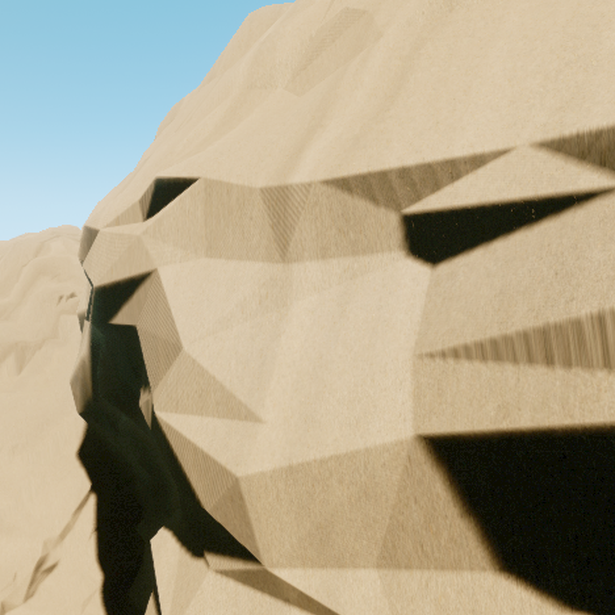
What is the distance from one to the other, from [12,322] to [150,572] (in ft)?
27.5

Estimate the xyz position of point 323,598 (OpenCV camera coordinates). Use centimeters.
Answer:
(9, 167, 240)

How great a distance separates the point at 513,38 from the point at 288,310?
209 centimetres

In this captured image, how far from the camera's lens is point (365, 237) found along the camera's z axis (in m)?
2.57

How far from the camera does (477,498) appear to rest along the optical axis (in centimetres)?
199

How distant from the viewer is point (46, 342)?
12096 millimetres

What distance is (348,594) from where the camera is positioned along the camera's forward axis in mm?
2363

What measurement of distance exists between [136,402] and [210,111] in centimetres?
375

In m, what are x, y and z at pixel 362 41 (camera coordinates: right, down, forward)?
(0.45, -2.24, 3.58)

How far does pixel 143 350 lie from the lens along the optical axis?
4021 mm

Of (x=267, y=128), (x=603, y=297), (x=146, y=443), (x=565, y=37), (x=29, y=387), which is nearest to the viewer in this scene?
(x=603, y=297)

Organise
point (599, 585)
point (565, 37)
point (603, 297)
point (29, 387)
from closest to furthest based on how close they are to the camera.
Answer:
point (603, 297)
point (599, 585)
point (565, 37)
point (29, 387)

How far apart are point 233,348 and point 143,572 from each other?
986 cm

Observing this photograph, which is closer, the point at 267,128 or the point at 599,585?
the point at 599,585

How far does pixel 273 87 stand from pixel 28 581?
11.7 m

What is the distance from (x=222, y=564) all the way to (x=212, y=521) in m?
0.29

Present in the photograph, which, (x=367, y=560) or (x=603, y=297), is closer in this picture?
(x=603, y=297)

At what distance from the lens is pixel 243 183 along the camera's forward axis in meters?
3.22

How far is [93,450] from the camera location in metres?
11.0

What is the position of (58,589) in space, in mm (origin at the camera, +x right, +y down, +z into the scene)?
(-6171, 6959, 10077)

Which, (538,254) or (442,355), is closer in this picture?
(538,254)

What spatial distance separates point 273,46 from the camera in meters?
4.73

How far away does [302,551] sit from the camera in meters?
2.45
